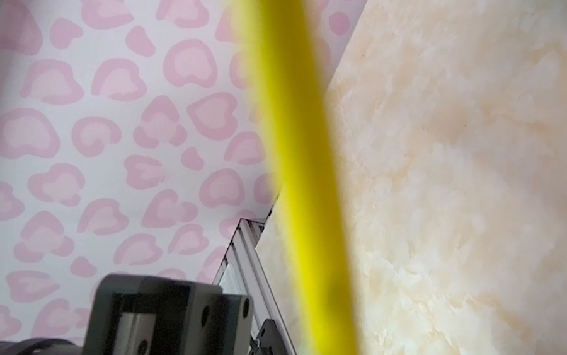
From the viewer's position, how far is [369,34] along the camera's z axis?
54.4 cm

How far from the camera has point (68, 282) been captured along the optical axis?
2.417 ft

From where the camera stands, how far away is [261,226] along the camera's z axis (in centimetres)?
77.3

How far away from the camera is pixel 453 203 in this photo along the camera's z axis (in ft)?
1.14

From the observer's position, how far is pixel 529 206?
0.28 meters

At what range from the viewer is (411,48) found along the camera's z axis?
455 millimetres

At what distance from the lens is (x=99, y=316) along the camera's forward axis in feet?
0.45

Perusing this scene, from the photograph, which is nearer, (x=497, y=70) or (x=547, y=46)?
(x=547, y=46)

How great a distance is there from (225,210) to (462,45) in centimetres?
49.0

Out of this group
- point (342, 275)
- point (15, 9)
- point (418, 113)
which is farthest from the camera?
point (15, 9)

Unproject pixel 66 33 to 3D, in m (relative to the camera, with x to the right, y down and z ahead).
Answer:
(-0.261, -0.170, 0.596)

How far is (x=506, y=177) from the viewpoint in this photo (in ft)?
1.00

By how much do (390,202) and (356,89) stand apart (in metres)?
0.17

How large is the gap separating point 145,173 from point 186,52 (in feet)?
0.60

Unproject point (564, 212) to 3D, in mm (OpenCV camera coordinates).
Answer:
(191, 23, 256)

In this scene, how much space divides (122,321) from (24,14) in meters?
0.55

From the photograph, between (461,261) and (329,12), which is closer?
(461,261)

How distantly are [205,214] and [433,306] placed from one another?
477 mm

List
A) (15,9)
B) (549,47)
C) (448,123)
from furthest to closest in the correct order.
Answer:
(15,9)
(448,123)
(549,47)

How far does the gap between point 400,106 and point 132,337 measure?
0.37 metres

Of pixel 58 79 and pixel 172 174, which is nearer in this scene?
pixel 58 79

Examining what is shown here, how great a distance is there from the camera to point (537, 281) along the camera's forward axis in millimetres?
264

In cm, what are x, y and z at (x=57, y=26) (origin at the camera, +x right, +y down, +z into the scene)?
(-26.9, -17.6, 58.9)
